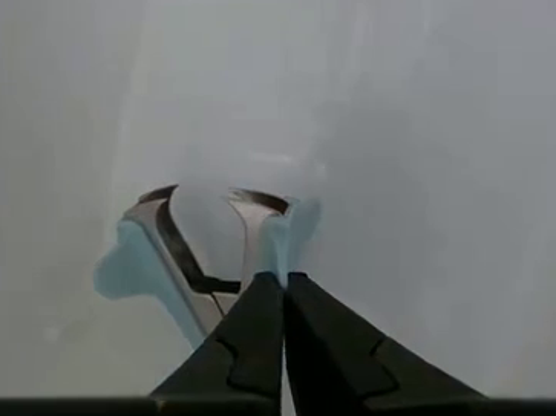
Input: Say the depth of the surface at (435, 383).
Output: 6.3 centimeters.
Input: Along the optical axis, what's the offset from the surface at (432, 384) to the surface at (340, 92)?
Output: 7.4 centimeters.
Input: Can you tell if the pale blue stapler remover seen at (143, 263) is more than 30 centimeters away from the camera? True or false?
Output: False.
Input: Tell me how far into the scene the surface at (282, 89) sits, measured from the camera.
Output: 13.9 centimeters.
Input: Where along the depth axis is the surface at (498, 323), counting from the camera?
Output: 13.6 centimeters.
Input: Estimate the camera's range to the surface at (164, 303).
Output: 12.7 centimeters.
Input: What's the distance from my viewpoint to the surface at (126, 169)?
Output: 14.7 centimeters.
